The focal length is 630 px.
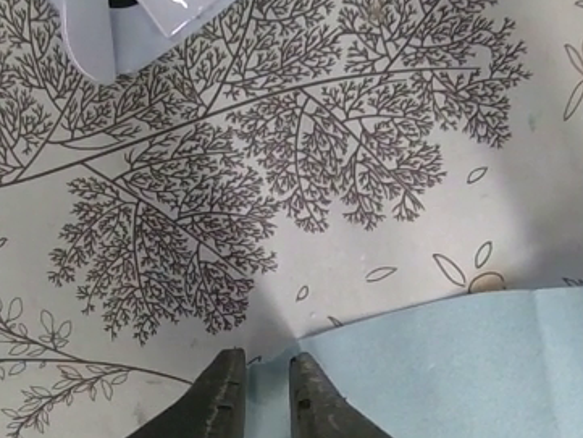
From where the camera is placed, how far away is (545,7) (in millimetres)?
154

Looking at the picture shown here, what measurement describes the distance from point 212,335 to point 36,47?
0.075m

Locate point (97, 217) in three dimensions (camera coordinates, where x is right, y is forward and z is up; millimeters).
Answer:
(-44, 143, 0)

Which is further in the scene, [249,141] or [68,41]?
[249,141]

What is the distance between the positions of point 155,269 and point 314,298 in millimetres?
38

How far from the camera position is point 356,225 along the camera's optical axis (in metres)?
0.151

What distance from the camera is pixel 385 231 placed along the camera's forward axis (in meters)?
0.152

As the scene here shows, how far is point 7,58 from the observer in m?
0.138

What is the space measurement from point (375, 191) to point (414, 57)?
0.032 meters

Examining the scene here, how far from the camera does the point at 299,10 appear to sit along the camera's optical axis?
0.146 m

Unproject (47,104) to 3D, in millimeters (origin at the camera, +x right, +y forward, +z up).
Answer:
(-54, 140, 25)

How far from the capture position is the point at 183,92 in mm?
144

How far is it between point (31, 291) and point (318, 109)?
0.078 metres

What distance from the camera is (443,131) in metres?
0.152

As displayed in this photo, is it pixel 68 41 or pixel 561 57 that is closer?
pixel 68 41

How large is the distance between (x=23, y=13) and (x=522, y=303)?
13.3 cm

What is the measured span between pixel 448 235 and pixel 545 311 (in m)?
0.031

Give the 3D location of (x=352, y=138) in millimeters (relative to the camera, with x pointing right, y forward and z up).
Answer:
(14, 150, 18)

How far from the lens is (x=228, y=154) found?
146mm

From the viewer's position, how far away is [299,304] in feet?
0.494
